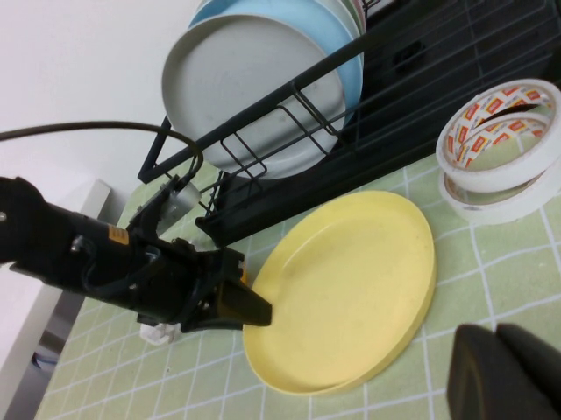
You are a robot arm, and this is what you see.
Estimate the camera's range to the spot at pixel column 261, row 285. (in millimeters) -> 518 mm
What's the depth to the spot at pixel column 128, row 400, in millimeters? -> 565 mm
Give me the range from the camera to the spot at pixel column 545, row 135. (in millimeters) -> 360 mm
